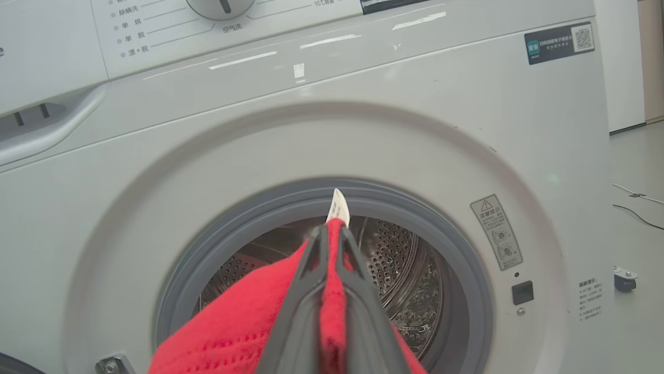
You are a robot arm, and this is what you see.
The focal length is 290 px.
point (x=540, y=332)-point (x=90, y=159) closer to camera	point (x=90, y=159)
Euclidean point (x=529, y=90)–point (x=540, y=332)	22.3 centimeters
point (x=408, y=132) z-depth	23.5 centimeters
